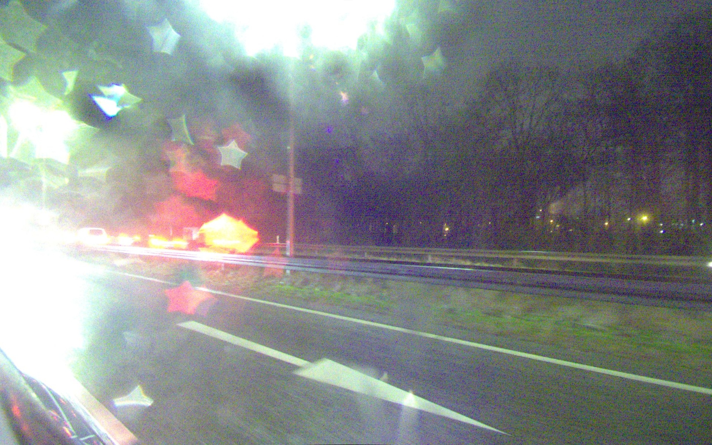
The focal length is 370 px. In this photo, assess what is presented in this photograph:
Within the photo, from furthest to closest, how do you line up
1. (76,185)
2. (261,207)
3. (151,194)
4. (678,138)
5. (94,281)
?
1. (261,207)
2. (151,194)
3. (76,185)
4. (678,138)
5. (94,281)

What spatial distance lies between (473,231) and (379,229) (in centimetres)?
658

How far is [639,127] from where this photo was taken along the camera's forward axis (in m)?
24.0

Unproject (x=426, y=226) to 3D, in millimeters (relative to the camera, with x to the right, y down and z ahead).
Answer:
(4901, 345, 23806)

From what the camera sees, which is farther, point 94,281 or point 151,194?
point 151,194

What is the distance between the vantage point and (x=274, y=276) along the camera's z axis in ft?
31.1

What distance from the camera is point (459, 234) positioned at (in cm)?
2284

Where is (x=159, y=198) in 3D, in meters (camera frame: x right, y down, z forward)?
(-24.01, -2.73, 46.41)

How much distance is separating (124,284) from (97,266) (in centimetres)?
682

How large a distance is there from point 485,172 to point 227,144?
3412cm

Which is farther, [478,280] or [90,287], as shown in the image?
[90,287]

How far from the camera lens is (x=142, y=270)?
1333 cm

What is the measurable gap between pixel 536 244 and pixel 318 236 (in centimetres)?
1627

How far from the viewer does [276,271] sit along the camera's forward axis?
992 centimetres

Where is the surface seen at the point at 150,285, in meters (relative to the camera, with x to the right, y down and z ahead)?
(-5.33, 1.67, 9.84)

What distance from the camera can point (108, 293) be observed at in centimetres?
858

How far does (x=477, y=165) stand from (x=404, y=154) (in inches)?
526

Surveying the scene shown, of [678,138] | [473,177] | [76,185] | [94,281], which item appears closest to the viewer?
[94,281]

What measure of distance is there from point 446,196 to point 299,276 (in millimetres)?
14406

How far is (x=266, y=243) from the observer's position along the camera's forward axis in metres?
31.0

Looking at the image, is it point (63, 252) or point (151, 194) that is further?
point (151, 194)

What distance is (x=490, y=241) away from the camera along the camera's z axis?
779 inches

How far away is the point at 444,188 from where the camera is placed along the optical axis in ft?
73.4
